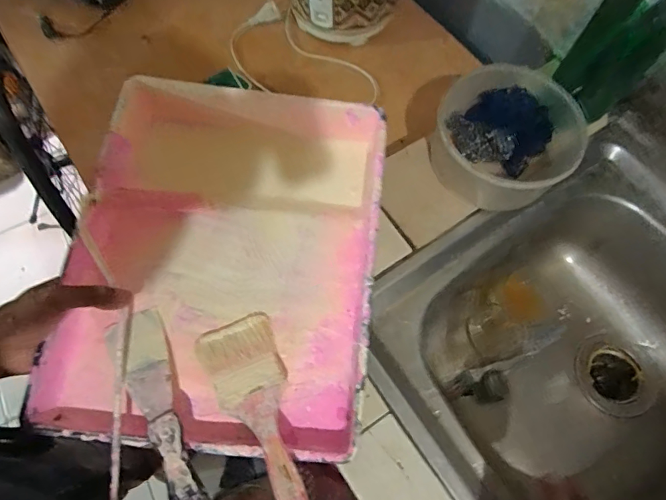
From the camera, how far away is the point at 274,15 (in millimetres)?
776

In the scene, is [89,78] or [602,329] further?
[89,78]

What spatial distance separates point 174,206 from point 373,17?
0.49m

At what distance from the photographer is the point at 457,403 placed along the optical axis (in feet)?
1.95

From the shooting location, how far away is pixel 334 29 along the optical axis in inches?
28.24

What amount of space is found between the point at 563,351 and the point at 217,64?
2.491 ft

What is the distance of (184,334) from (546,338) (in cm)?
50.9

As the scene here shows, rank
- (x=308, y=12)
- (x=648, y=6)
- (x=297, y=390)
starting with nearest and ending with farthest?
(x=297, y=390), (x=648, y=6), (x=308, y=12)

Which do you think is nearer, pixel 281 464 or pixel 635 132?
pixel 281 464

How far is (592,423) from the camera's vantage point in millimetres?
585

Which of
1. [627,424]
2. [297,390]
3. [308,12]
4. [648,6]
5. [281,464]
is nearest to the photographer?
[281,464]

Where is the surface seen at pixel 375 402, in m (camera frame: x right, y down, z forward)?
(0.043, 0.156, 0.440)

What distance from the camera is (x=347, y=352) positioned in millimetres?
400

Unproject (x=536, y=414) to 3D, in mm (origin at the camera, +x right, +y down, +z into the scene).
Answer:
(279, 226, 586)

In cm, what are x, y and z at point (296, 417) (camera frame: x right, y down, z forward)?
(-3.1, 14.7, 37.7)

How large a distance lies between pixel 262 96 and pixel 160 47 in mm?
437

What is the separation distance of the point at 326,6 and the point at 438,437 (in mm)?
633

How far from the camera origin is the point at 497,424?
57.5 cm

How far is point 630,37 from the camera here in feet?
1.52

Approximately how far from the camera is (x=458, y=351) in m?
0.60

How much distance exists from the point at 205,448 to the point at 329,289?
176mm

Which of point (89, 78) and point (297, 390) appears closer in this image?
point (297, 390)

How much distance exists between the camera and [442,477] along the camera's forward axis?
1.374 ft
